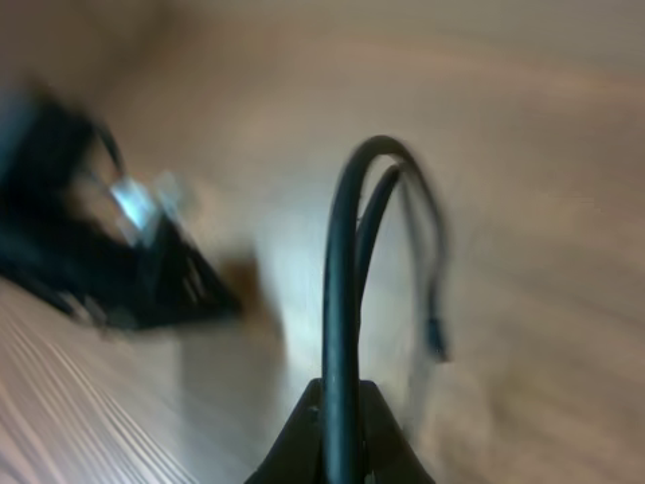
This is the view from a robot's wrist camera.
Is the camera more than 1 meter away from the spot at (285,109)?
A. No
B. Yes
A
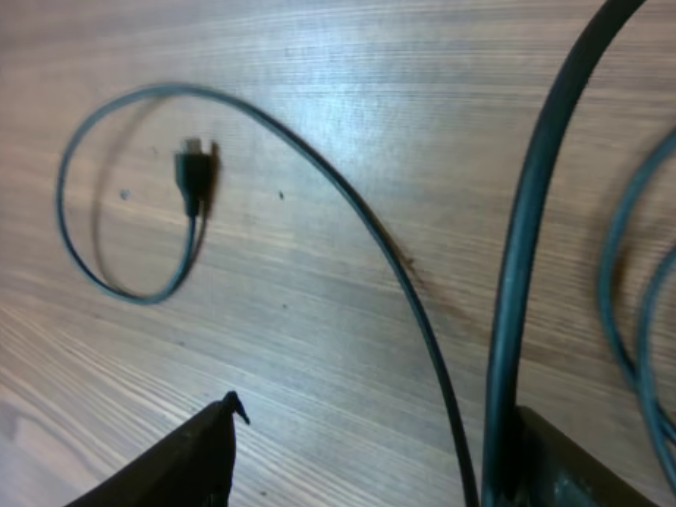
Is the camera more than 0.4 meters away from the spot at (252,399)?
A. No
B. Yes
A
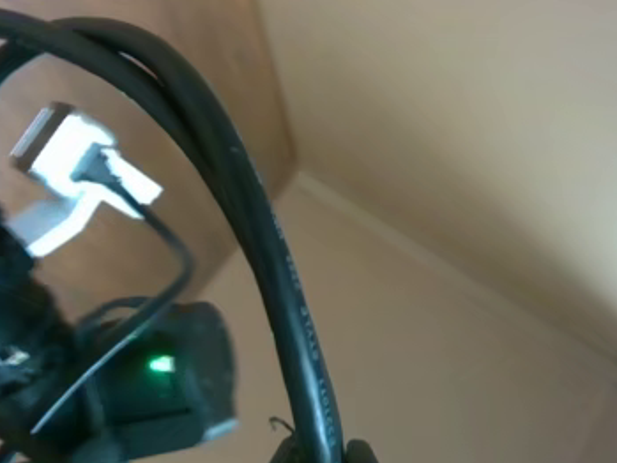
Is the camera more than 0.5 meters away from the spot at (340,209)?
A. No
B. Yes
B
